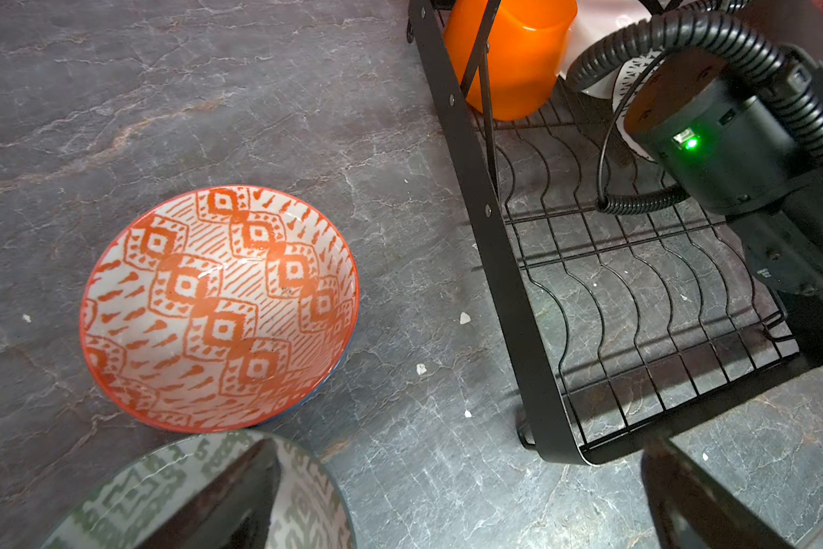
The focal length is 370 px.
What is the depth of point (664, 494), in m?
0.084
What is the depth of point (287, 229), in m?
0.221
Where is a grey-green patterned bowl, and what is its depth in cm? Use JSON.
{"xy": [93, 544], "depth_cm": 14.4}
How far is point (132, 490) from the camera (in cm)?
15.0
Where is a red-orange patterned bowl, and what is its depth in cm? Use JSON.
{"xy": [220, 305], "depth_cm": 21.7}
